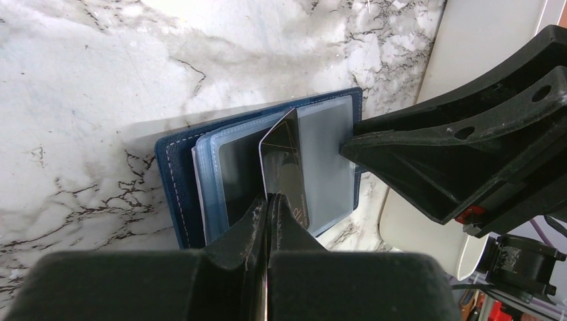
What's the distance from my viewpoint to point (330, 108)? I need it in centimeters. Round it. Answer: Close to 19 cm.
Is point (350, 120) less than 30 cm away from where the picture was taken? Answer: Yes
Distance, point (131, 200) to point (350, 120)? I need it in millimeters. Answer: Estimated: 147 mm.
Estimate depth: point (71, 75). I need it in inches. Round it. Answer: 4 in, roughly.
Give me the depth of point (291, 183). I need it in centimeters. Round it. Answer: It's about 17 cm away.
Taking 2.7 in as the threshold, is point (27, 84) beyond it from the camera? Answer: Yes
